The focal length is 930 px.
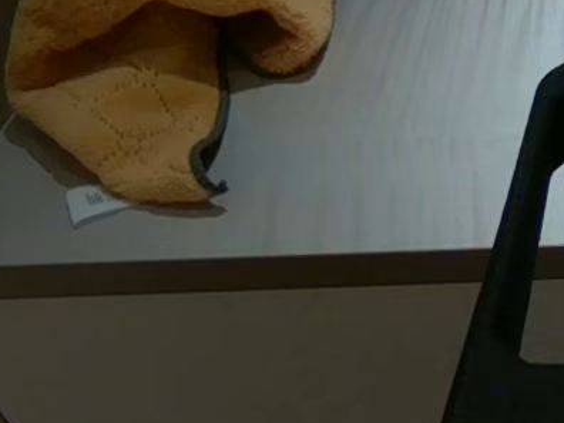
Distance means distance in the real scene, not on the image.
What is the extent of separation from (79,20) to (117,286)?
12.6 centimetres

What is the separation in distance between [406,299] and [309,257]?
44 mm

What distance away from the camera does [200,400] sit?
46.5 cm

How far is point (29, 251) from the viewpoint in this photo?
0.430 meters

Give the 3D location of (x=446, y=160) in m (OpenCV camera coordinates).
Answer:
(0.073, -0.022, 0.408)

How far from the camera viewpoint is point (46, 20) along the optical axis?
0.461m

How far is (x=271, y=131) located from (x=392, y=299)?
10.8 cm

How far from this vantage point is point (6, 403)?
1.601 feet

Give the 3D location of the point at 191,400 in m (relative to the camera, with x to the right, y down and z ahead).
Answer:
(-0.038, 0.087, 0.466)

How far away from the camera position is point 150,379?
0.458 m

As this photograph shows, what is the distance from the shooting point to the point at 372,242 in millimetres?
384

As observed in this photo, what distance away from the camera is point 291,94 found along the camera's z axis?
0.471 meters

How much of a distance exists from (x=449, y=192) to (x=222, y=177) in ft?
0.345

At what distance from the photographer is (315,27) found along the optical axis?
465 mm

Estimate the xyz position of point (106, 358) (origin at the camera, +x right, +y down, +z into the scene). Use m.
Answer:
(-0.073, 0.064, 0.453)

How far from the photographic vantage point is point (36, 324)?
0.444 metres
